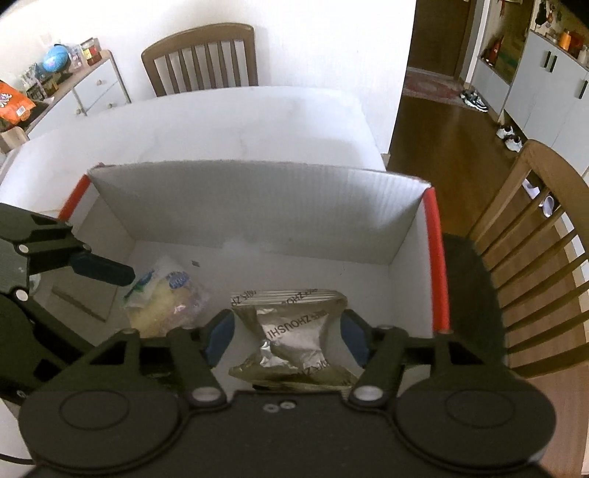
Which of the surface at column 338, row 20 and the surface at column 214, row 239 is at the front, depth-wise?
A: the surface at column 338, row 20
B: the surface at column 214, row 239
B
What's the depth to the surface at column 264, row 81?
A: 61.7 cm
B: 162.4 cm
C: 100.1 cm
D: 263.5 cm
C
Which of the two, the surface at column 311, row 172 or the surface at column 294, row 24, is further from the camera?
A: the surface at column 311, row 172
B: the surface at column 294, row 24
B
